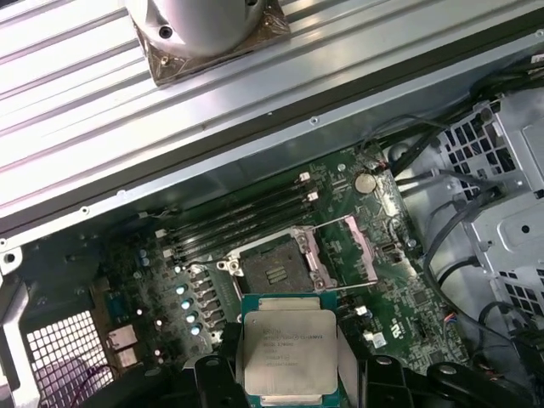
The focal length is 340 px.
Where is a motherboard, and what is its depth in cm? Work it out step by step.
Location: (324, 225)
Edges: (109, 353), (421, 249)
Size in the image = √((421 − 109)² + (353 − 249)²) = 329 px
Actual size ≈ 30.5 cm
Depth = focal length × actual size ÷ size in the image = 340 × 30.5 ÷ 329 = 31.5 cm
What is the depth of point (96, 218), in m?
0.246
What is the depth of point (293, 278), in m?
0.325
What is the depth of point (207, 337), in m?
0.326
